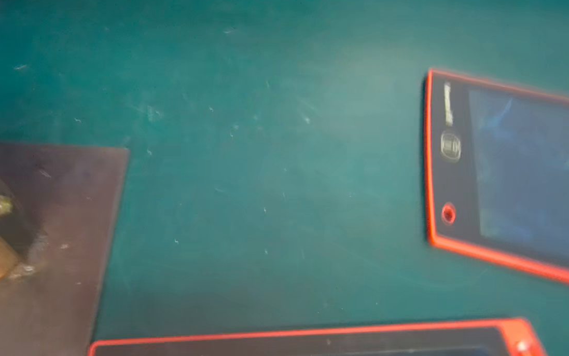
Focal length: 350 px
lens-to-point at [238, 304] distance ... 0.174 metres
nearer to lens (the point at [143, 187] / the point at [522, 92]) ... the point at [143, 187]
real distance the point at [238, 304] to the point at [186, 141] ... 0.106 metres
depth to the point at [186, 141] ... 0.226 metres
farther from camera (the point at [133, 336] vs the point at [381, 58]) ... the point at [381, 58]
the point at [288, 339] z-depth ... 0.169 metres
